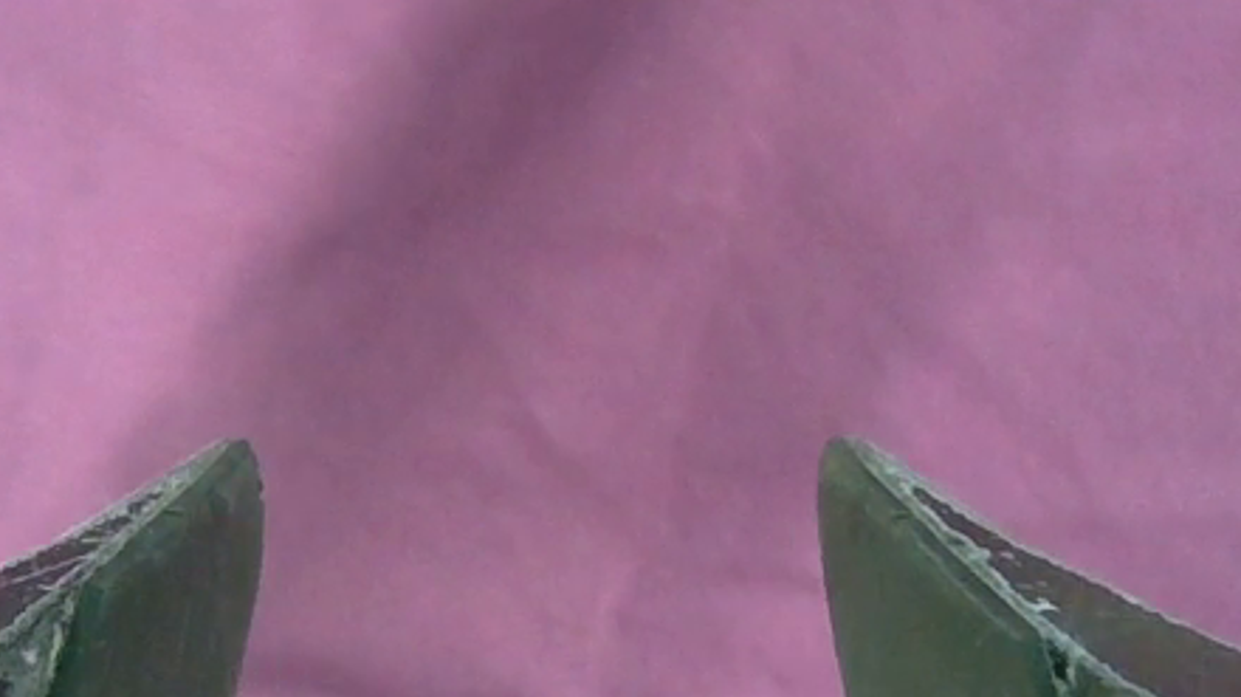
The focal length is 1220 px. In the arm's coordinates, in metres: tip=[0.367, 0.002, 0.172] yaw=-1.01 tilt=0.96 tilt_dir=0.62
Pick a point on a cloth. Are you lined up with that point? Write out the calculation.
Cloth: at (540, 63)
Where the gripper would land if it went straight down: (596, 440)
Gap right in the image: about -0.014 m
Gap up in the image: about 0.093 m
Image right, in the arm's axes = (cos(yaw), sin(yaw)) = (cos(-1.01), sin(-1.01)) = (0.532, -0.847)
Image up, in the arm's axes = (-sin(yaw), cos(yaw)) = (0.847, 0.532)
Move = gap right * image right + gap up * image up = -0.014 * (0.532, -0.847) + 0.093 * (0.847, 0.532) = (0.071, 0.061) m
New position = tip + move = (0.367, 0.002) + (0.071, 0.061) = (0.438, 0.063) m
Distance to move = sqrt(0.071^2 + 0.061^2) = 0.094 m
Lined up (within 0.02 m)? 0.094 >= 0.02, so no
